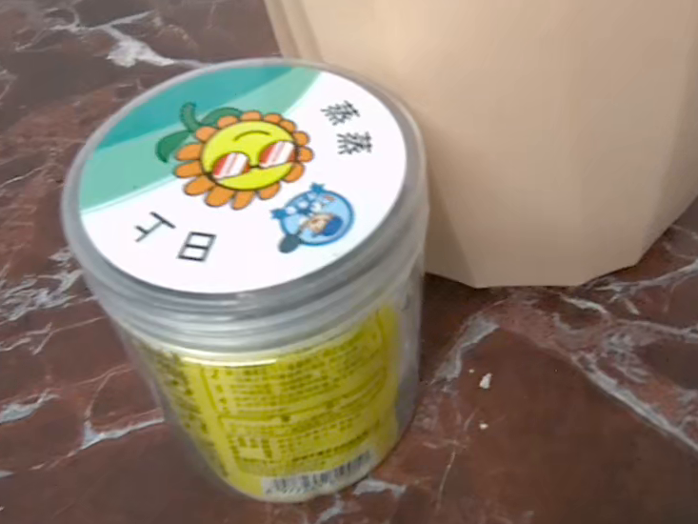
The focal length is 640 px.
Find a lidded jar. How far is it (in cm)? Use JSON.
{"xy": [256, 299], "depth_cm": 12.7}
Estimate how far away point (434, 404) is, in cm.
20.8
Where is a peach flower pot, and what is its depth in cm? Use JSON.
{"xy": [574, 2], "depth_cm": 13.8}
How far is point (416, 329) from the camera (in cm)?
17.5
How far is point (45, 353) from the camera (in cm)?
22.4
